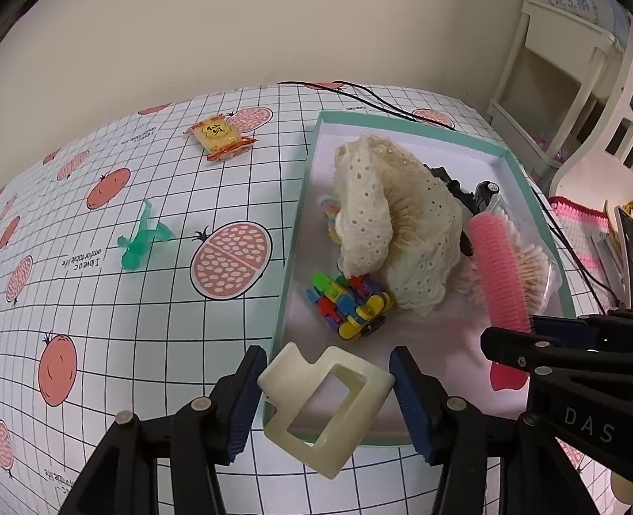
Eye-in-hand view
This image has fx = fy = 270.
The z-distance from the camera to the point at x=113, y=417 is 0.13 m.
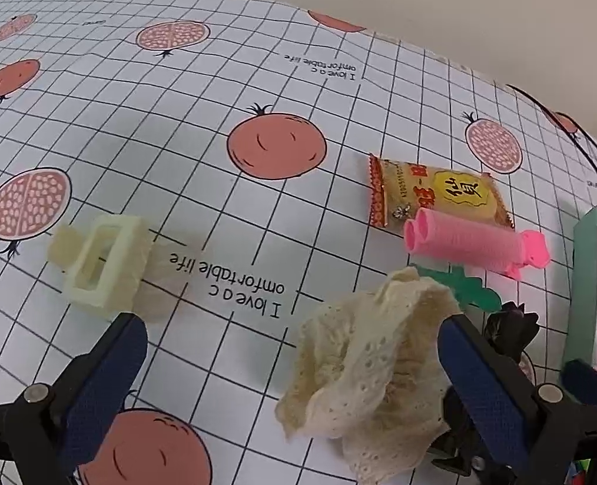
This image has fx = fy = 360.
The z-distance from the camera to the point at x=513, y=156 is 0.29 m.
